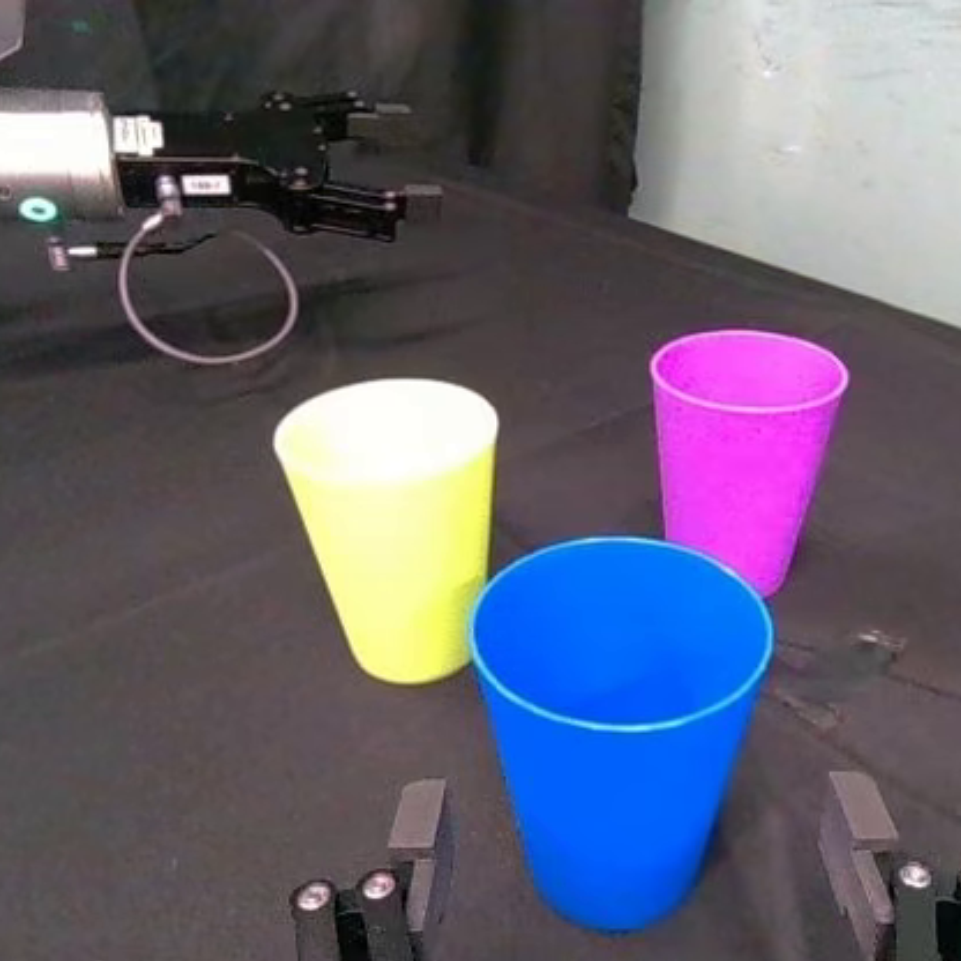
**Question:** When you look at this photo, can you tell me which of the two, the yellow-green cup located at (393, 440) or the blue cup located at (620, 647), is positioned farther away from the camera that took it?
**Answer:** yellow-green cup

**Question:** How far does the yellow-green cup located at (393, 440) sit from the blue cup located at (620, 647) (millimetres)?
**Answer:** 108

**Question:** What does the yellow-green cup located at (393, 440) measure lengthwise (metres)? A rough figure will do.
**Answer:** 0.10

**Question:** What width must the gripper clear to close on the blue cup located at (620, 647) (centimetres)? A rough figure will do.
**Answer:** 5

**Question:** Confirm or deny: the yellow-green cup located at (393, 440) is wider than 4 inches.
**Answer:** No

